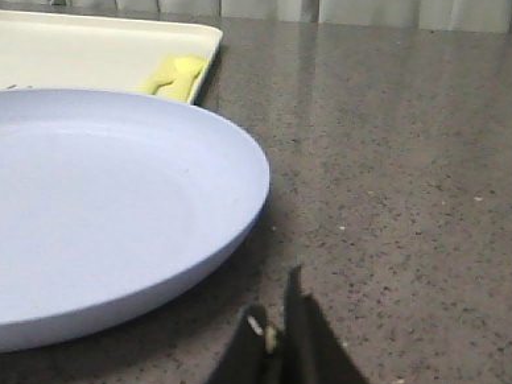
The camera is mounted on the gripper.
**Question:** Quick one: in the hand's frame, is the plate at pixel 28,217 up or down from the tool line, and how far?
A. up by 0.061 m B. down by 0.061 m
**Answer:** B

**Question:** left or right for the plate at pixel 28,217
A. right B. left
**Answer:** B

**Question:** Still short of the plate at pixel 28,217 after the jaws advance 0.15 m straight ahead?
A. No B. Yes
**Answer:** B

